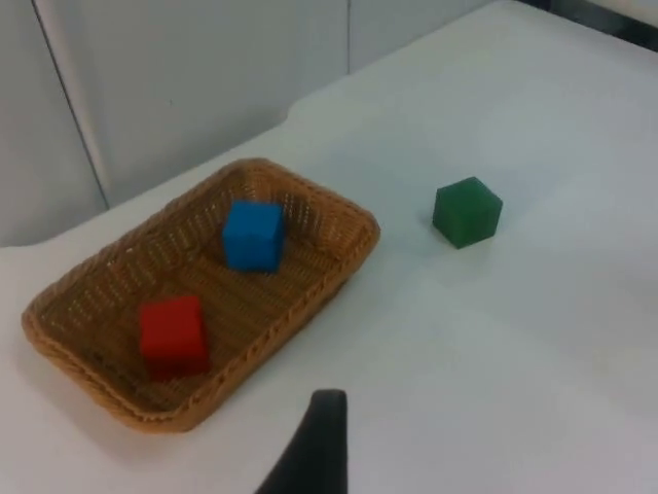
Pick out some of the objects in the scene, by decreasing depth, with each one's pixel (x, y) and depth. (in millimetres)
1. green cube: [466, 211], 636 mm
2. blue cube: [253, 233], 593 mm
3. brown wicker basket: [85, 322], 572 mm
4. red cube: [173, 344], 509 mm

